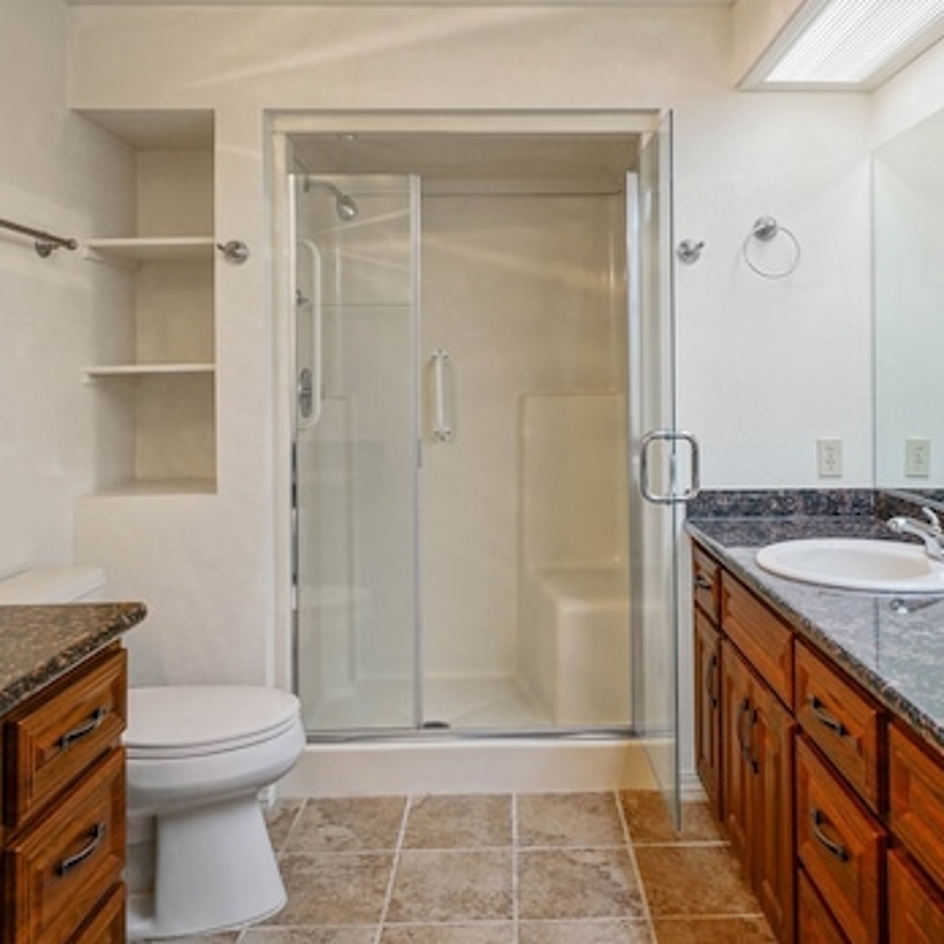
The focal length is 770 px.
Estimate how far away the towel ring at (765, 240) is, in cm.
242.4
